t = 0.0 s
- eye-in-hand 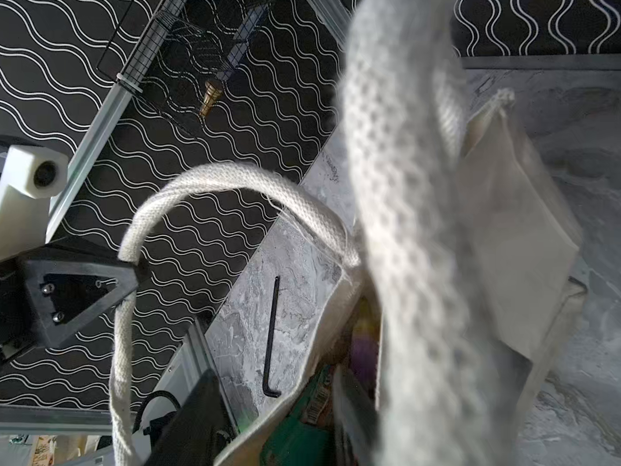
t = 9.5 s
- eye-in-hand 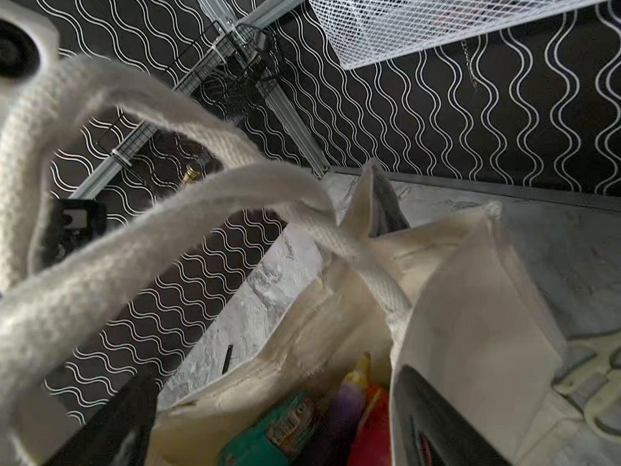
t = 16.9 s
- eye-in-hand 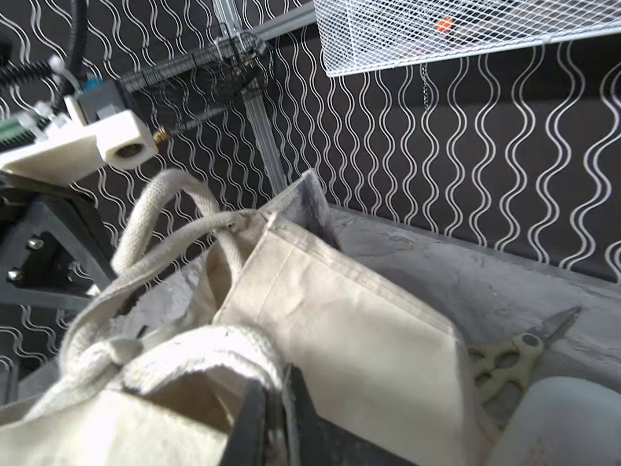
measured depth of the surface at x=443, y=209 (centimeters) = 57.4
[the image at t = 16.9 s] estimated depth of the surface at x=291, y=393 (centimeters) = 8.2
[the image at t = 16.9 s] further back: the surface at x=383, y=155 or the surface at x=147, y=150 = surface at x=383, y=155
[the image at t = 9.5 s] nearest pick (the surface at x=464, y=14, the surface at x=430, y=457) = surface at x=430, y=457
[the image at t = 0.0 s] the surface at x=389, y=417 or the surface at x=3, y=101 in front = surface at x=389, y=417
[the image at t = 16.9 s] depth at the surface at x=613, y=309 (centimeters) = 40.0
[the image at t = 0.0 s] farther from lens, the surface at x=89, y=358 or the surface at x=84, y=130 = surface at x=89, y=358
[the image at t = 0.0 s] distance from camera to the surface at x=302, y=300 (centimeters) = 55.1
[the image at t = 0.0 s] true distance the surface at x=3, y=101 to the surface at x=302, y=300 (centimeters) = 55.3
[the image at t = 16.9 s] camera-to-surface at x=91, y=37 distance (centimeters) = 49.4
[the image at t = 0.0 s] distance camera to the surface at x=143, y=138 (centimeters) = 50.6
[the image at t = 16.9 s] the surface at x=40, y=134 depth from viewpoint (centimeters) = 16.8
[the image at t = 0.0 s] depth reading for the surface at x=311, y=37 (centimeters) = 62.0
